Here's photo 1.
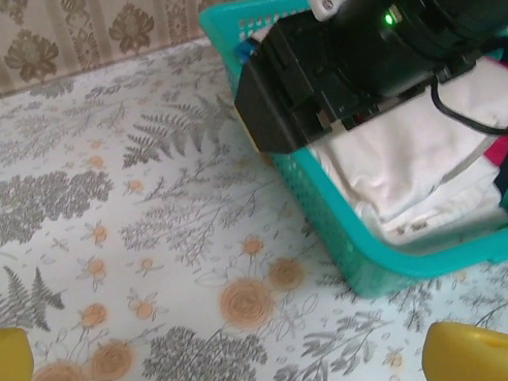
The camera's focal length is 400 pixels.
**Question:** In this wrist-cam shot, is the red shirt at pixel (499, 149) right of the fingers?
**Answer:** yep

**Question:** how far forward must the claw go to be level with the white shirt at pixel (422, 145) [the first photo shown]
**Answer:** 22.9 cm

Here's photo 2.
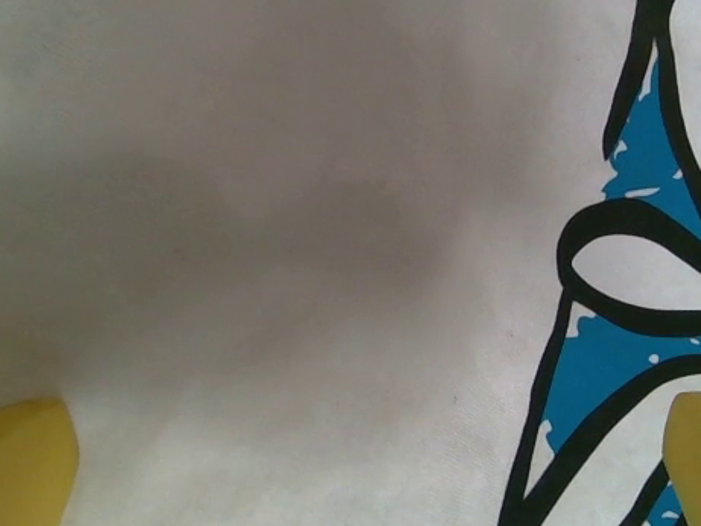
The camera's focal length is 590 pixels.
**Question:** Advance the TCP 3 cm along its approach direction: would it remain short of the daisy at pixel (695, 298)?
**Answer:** yep

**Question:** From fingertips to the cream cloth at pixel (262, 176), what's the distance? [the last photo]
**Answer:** 5.0 cm

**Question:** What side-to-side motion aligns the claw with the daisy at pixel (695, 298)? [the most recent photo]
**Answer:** right 9.0 cm

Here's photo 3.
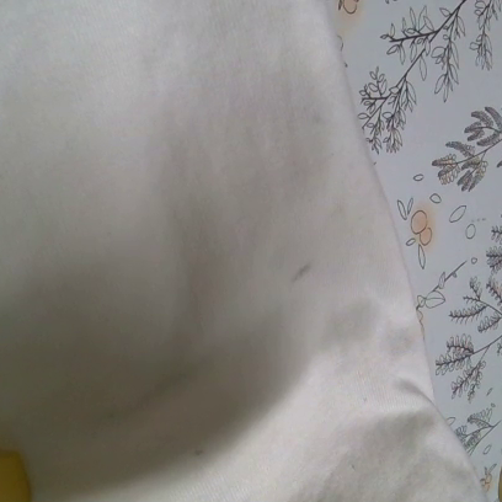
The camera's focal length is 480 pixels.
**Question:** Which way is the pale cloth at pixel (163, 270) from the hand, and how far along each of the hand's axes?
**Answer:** left 2.2 cm, then up 2.9 cm, then forward 3.2 cm

